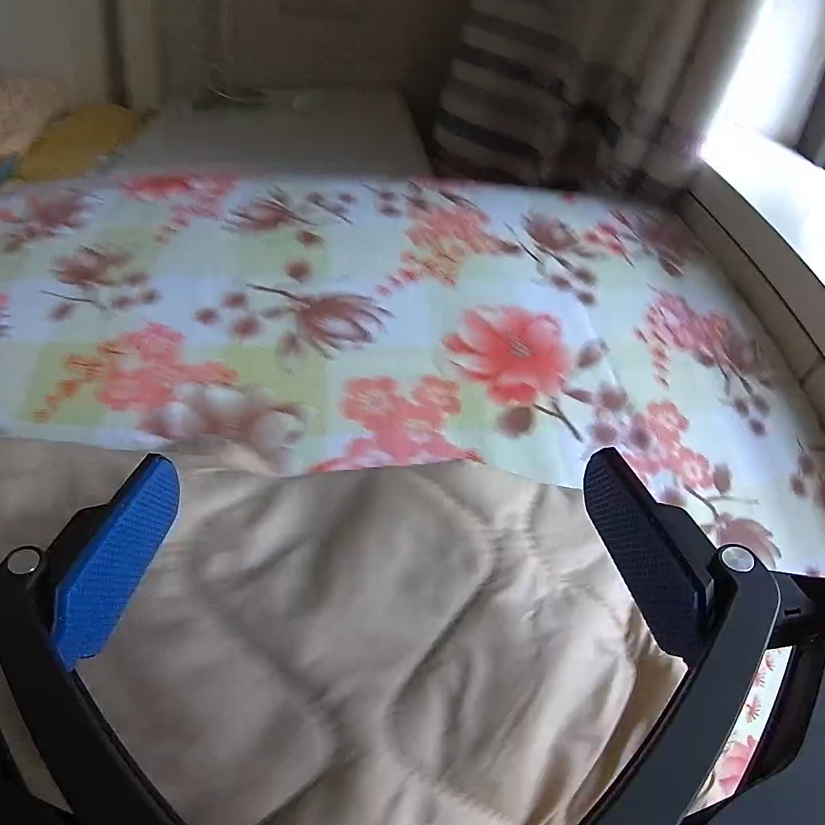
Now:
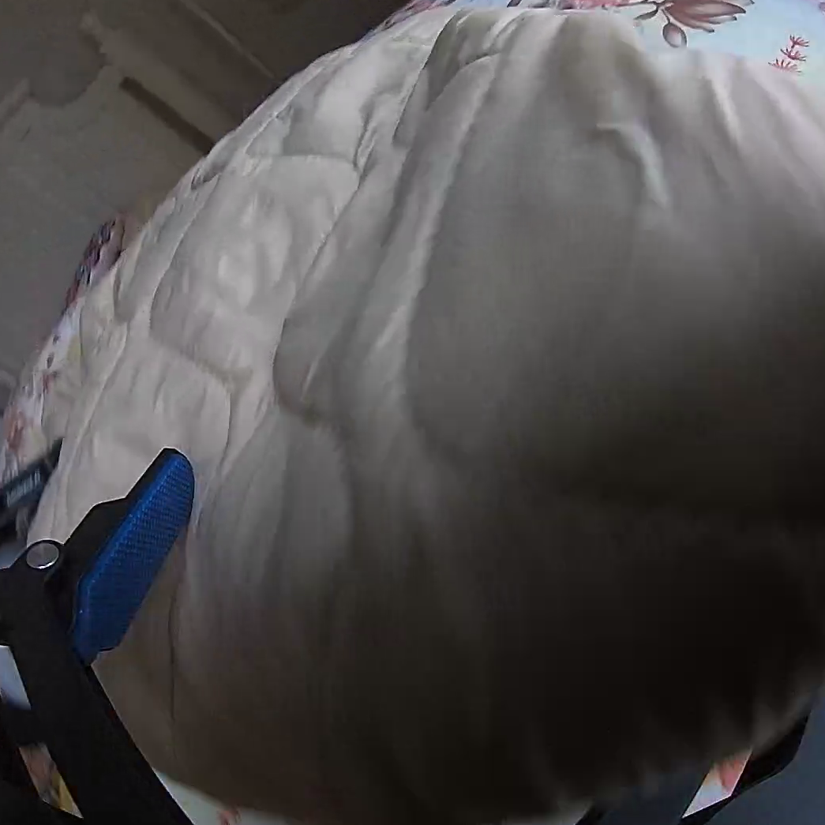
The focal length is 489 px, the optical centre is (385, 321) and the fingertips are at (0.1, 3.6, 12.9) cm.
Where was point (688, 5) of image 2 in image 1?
[735, 542]
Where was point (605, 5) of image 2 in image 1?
[677, 477]
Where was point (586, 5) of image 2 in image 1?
[661, 457]
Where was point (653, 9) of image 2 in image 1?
[711, 521]
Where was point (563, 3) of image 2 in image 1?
[639, 422]
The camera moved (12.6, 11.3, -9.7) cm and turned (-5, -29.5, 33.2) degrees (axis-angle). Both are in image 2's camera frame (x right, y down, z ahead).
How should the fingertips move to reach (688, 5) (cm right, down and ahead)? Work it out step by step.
Same point in image 1: (735, 542)
Lens distortion: too large to triangulate
Depth ≈ 16.0 cm
Right of the camera ≈ 14.3 cm
Down from the camera ≈ -14.9 cm
Offset = (right, down, depth) - fingertips = (14.3, -14.9, 16.0) - (0.1, 3.6, 12.9) = (14.2, -18.5, 3.1) cm
Would the fingertips close on that exact spot? no
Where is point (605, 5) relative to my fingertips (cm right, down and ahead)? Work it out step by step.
Same point in image 1: (677, 477)
Lens distortion: too large to triangulate
Depth ≈ 20.2 cm
Right of the camera ≈ 11.8 cm
Down from the camera ≈ -16.9 cm
Offset = (right, down, depth) - fingertips = (11.8, -16.9, 20.2) - (0.1, 3.6, 12.9) = (11.7, -20.5, 7.3) cm
Would the fingertips close on that exact spot? no
